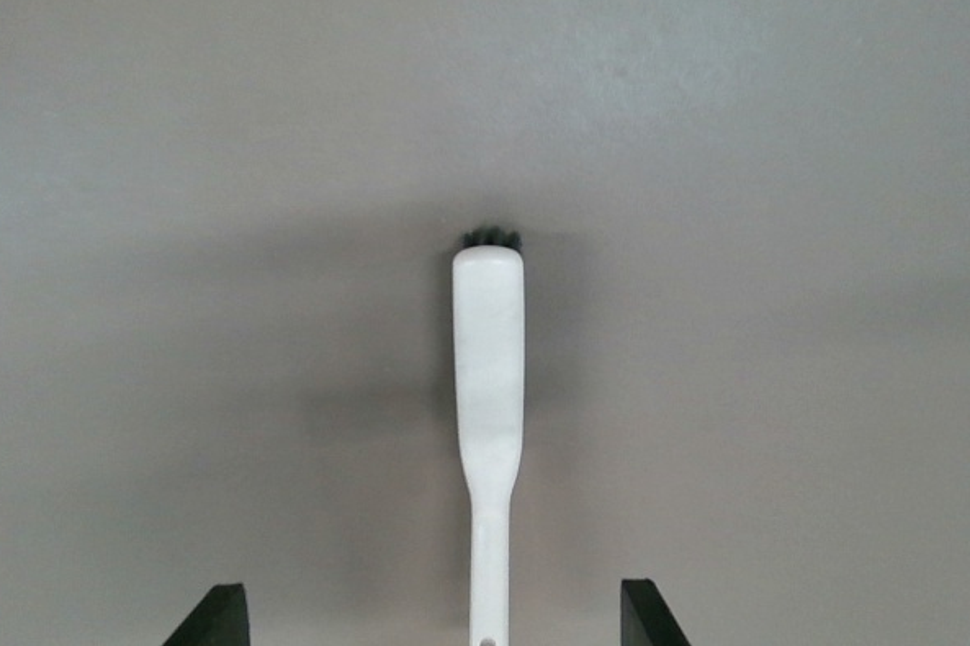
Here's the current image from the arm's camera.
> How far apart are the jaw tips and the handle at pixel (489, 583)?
roughly 25.3 centimeters
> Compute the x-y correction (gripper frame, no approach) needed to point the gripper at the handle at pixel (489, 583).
right: 2.1 centimeters; down: 10.9 centimeters
